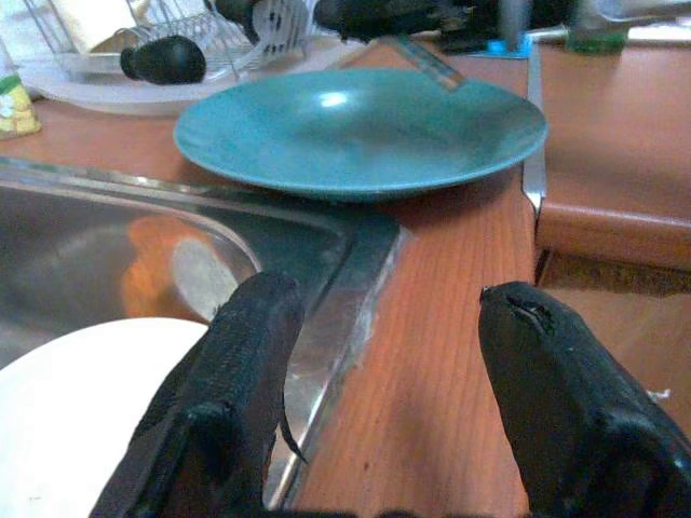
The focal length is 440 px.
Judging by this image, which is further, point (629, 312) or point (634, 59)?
point (634, 59)

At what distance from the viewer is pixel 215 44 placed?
0.506 m

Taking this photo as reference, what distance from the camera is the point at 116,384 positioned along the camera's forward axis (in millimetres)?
267

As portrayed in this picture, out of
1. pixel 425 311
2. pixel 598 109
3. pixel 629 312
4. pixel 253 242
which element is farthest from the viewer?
pixel 598 109

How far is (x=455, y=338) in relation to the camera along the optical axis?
175 mm

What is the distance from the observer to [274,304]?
84 millimetres

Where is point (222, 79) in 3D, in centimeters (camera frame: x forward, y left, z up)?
(42.3, 12.4, 18.0)

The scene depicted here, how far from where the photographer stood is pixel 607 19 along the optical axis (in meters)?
0.201

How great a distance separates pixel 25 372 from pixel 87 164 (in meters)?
0.157

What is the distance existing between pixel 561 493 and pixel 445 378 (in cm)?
9.4

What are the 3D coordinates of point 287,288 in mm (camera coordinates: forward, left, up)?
(93, 13, -6)

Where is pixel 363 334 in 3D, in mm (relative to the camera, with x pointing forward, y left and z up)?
(173, -5, -29)

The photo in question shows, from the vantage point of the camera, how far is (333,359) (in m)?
0.159

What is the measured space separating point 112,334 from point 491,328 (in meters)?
0.265

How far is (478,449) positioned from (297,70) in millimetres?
455

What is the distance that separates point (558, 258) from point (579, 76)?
11.84 inches

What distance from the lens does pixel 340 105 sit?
0.361m

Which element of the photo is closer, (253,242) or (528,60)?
(253,242)

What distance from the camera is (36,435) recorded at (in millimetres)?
234

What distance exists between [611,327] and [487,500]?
26.0 centimetres

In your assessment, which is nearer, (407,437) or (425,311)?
(407,437)

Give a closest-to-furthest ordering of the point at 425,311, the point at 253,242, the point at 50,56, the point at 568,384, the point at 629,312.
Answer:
1. the point at 568,384
2. the point at 425,311
3. the point at 253,242
4. the point at 629,312
5. the point at 50,56

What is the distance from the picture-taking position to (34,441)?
9.14 inches
